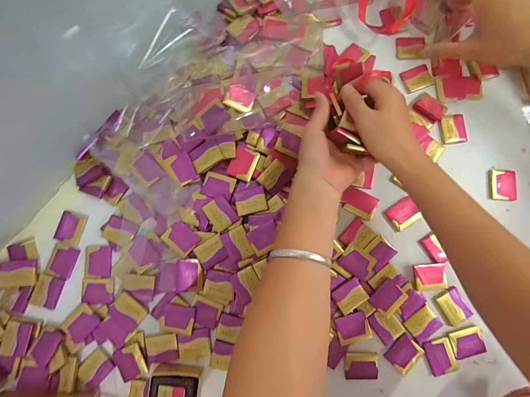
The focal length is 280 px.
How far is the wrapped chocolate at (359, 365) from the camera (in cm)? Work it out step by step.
Edge pixels: (344, 365), (378, 365)
Actual size ≈ 4.2 cm
Apparent size = 378 − 344 = 34 px
Distance from the camera = focal length × actual size ÷ apparent size = 280 × 4.2 ÷ 34 = 34.6 cm
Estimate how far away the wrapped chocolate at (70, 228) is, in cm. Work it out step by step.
Edge pixels: (77, 212), (64, 244)
Actual size ≈ 4.4 cm
Apparent size = √((77 − 64)² + (244 − 212)²) = 35 px
Distance from the camera = focal length × actual size ÷ apparent size = 280 × 4.4 ÷ 35 = 35.2 cm
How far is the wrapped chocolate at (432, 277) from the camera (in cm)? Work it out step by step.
Edge pixels: (413, 277), (446, 277)
Actual size ≈ 4.1 cm
Apparent size = 446 − 413 = 33 px
Distance from the camera = focal length × actual size ÷ apparent size = 280 × 4.1 ÷ 33 = 34.8 cm
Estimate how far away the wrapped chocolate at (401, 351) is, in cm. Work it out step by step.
Edge pixels: (415, 342), (392, 365)
Actual size ≈ 4.1 cm
Apparent size = √((415 − 392)² + (365 − 342)²) = 33 px
Distance from the camera = focal length × actual size ÷ apparent size = 280 × 4.1 ÷ 33 = 34.8 cm
